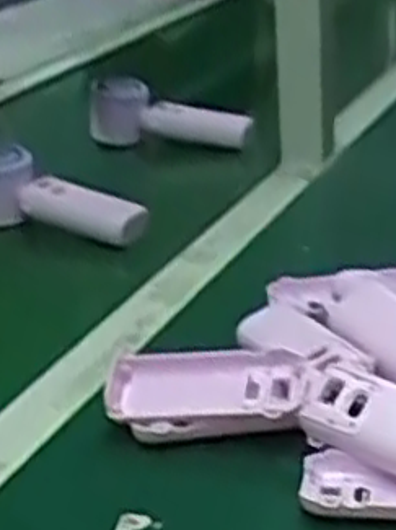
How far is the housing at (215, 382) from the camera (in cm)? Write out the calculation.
Endpoints: (105, 389), (300, 382)
Real size: about 10.9 cm
Apparent size = sqrt((300 - 105)^2 + (389 - 382)^2) = 195 px
Focal length: about 1060 px
Distance = focal length * real size / apparent size = 1060 * 10.9 / 195 = 59.3 cm
